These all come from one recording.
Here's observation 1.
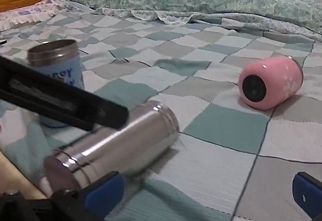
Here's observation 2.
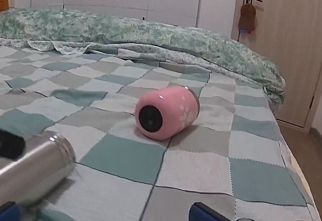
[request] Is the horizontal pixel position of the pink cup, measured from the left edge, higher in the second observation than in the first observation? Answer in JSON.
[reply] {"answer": "no"}
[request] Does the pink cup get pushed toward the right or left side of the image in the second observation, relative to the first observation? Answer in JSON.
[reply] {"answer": "left"}
